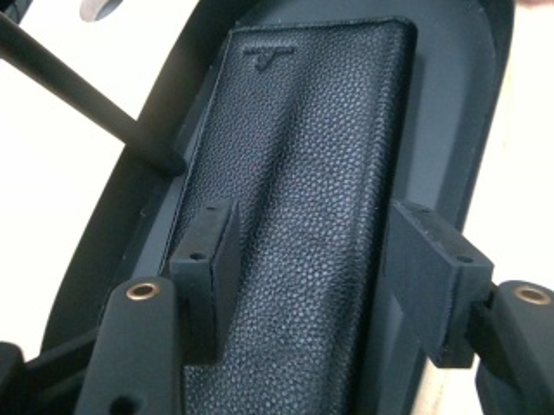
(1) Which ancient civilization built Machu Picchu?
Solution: Machu Picchu was built by the Inca civilization.
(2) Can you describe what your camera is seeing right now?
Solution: A long black item with a pebbled, leather-like surface lies in a dark tray with rounded ends. My two dark gripper fingers reach in from the bottom of the view, and a dark rod crosses the upper left. The surface around the tray is very pale and brightly lit.
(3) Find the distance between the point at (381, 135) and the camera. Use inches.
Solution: 6.2 in
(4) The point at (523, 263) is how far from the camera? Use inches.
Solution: 5.6 in
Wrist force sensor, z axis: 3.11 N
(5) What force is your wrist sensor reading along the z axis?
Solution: The wrist sensor reads 3.11 N along the z axis.
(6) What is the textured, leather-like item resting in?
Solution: The leather-like item is resting in a dark tray.
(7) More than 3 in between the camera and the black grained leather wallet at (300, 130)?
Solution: yes
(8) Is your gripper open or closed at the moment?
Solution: It is open.
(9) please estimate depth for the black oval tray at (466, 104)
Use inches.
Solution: 6.5 in
